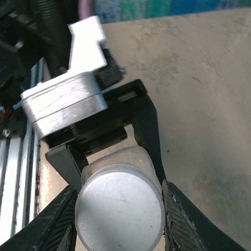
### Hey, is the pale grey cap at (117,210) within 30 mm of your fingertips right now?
Yes.

